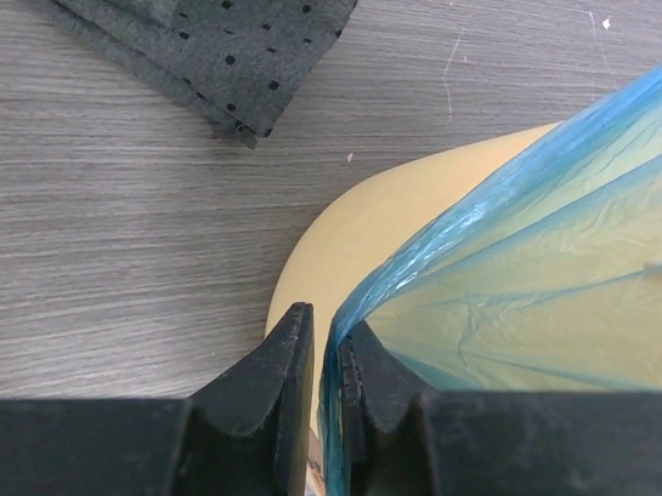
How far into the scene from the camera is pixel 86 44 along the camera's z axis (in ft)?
0.79

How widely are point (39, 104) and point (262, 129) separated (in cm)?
9.9

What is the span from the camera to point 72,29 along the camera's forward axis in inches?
8.90

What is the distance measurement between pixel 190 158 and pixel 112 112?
0.04 meters

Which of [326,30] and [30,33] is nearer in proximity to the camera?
[30,33]

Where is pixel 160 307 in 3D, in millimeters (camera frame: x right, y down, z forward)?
(-83, 29, 258)

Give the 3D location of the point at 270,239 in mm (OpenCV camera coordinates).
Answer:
(-33, -4, 284)

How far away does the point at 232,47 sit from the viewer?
0.23 m

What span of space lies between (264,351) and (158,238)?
0.17 m

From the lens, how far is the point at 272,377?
90 mm

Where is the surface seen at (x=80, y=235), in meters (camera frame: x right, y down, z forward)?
(-0.115, -0.005, 0.240)

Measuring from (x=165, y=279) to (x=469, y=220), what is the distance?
0.591 feet

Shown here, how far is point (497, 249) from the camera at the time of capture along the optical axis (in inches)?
4.81

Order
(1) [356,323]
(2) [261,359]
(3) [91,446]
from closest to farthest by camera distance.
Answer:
1. (3) [91,446]
2. (2) [261,359]
3. (1) [356,323]

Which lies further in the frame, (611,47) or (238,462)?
(611,47)

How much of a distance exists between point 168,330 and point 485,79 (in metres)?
0.26

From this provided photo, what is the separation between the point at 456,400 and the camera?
3.4 centimetres

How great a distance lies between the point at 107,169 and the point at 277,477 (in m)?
0.21

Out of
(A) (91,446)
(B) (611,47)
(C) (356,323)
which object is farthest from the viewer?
(B) (611,47)

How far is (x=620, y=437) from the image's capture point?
3.2 centimetres

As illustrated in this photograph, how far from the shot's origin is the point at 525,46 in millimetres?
369

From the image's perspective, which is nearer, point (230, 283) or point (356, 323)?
point (356, 323)

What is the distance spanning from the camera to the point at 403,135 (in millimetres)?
322
